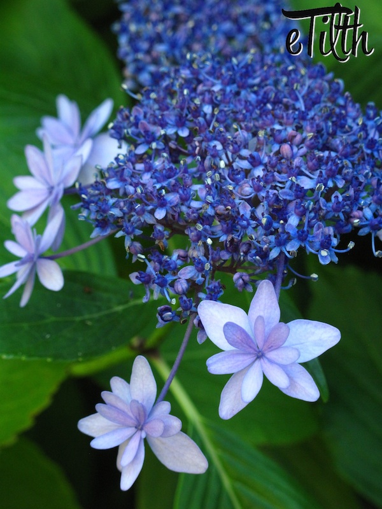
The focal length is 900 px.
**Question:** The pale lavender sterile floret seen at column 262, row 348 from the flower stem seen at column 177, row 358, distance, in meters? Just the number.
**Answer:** 0.031

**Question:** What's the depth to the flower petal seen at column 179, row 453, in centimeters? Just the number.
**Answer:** 28.1

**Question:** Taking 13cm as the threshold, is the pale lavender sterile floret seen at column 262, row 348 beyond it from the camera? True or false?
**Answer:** True.

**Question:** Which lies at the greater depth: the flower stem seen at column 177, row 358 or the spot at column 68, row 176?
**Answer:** spot at column 68, row 176

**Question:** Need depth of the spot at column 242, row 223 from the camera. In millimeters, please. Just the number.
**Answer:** 278

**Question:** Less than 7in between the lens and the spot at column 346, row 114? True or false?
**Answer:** False.

